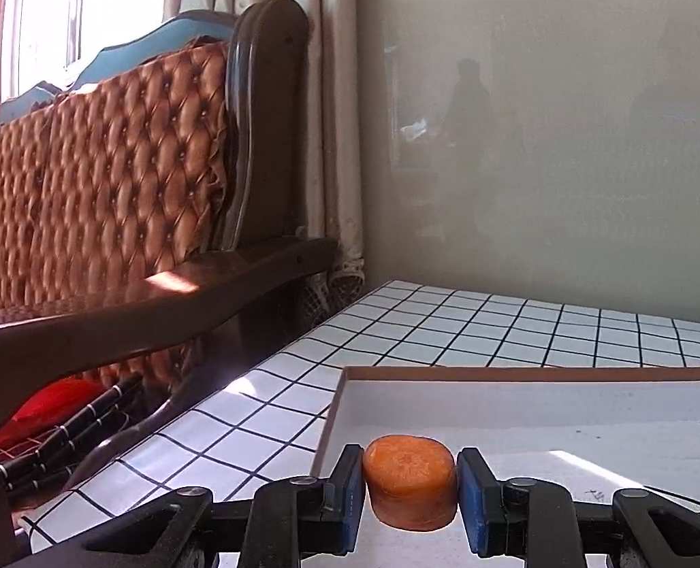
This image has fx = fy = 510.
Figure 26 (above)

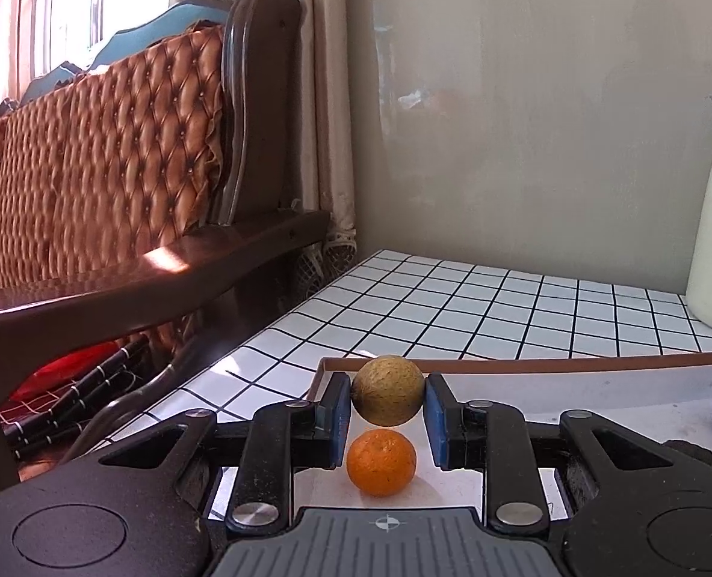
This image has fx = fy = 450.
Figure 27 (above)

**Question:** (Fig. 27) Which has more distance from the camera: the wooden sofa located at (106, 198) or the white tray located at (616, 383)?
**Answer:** wooden sofa

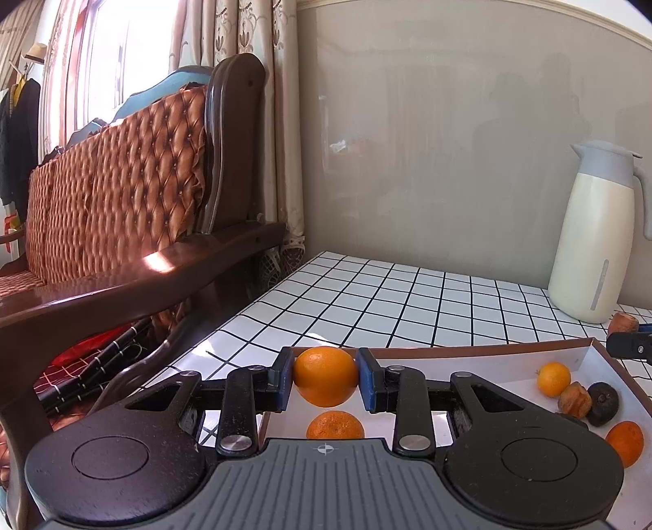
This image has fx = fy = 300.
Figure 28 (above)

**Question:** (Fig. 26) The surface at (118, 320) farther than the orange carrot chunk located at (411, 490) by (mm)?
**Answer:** 265

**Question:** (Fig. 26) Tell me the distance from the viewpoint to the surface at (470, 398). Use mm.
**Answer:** 333

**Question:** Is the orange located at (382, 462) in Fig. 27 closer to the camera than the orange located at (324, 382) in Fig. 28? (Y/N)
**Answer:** N

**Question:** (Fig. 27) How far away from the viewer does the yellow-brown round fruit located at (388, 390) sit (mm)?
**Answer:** 135

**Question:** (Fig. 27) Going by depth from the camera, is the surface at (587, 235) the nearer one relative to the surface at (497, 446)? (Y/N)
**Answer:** N

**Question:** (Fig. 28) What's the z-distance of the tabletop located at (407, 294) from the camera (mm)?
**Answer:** 441

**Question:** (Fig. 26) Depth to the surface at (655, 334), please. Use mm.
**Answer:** 492

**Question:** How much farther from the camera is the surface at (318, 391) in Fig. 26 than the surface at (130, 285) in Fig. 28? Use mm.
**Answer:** 121

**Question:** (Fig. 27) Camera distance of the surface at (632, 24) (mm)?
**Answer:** 417

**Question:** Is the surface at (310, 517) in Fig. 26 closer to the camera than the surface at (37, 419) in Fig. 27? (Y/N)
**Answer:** Y

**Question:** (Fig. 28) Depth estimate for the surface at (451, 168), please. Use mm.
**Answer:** 482

